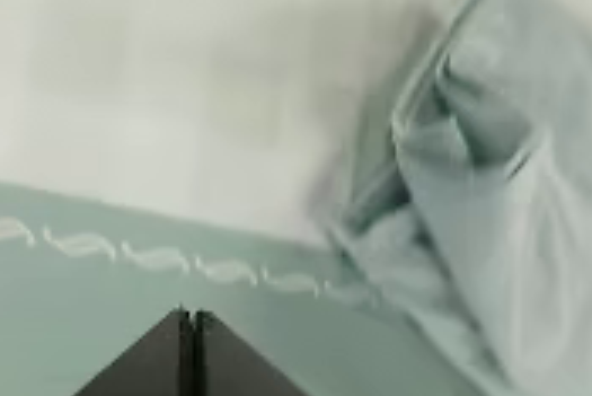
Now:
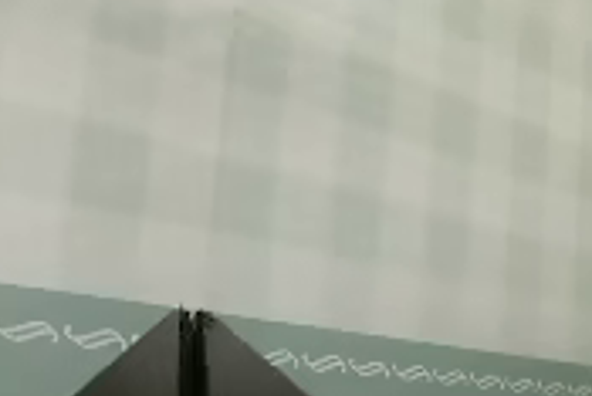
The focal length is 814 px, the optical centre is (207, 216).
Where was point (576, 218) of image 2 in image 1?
out of view
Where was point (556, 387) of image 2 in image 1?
out of view
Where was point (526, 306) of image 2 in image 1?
out of view
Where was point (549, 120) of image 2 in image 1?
out of view
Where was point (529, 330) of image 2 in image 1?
out of view
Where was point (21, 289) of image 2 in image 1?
[155, 217]
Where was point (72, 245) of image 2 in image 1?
[205, 176]
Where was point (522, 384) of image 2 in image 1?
out of view
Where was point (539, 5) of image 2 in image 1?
out of view
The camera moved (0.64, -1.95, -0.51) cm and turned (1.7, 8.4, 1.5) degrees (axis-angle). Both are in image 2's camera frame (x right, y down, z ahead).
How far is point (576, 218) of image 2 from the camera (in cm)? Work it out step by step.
Match in image 1: out of view, so can't triangulate
Estimated depth ≈ 58.2 cm
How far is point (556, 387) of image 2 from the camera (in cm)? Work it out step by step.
Match in image 1: out of view, so can't triangulate
Estimated depth ≈ 55.4 cm
